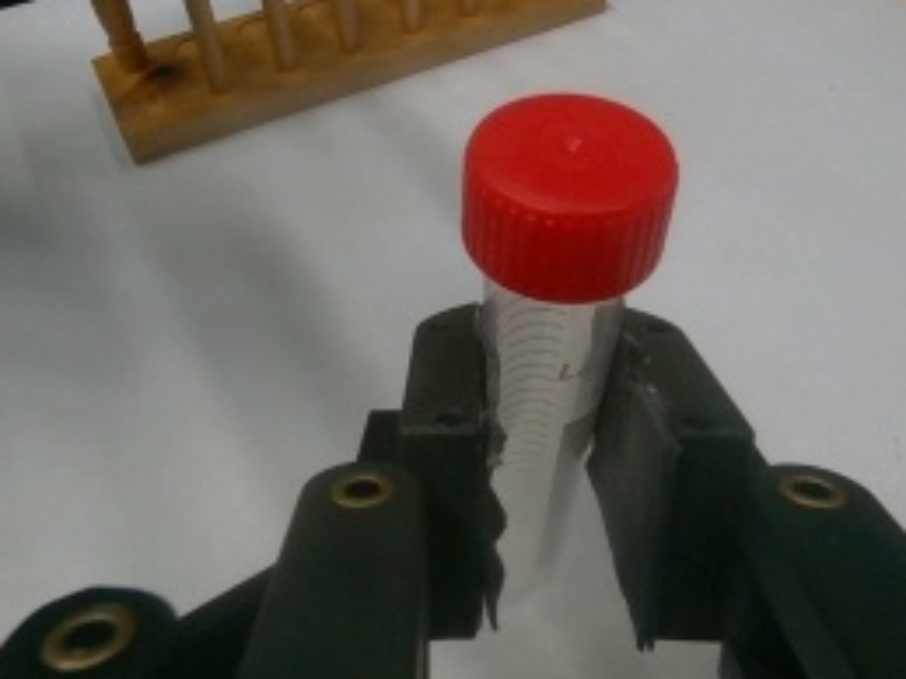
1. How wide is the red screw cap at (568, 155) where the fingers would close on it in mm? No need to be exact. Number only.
16
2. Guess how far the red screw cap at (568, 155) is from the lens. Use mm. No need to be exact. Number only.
59
